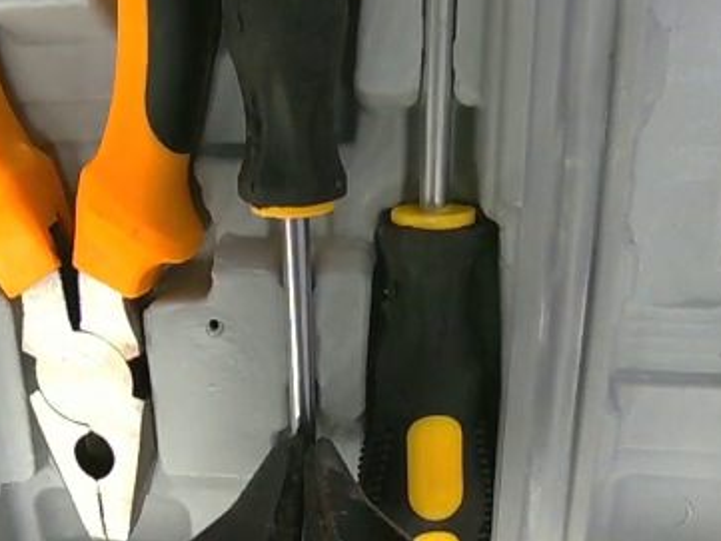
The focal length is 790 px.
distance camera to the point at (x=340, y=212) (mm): 138
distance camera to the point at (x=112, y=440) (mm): 147
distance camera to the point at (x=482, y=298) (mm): 131
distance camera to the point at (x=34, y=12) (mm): 130
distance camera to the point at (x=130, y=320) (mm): 141
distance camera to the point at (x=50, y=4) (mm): 129
